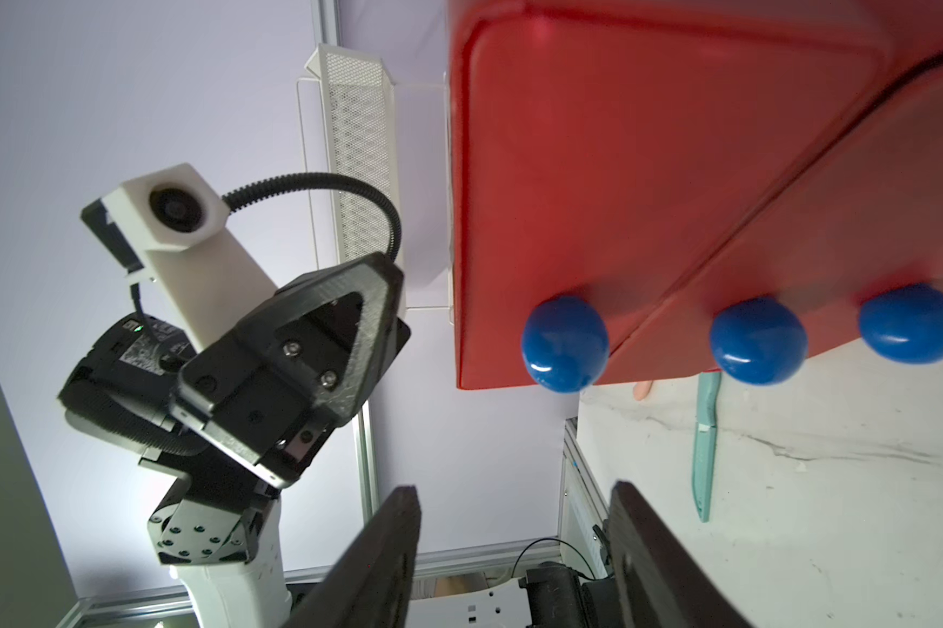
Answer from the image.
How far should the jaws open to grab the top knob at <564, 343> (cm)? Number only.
2.9
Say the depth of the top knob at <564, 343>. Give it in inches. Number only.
4.5
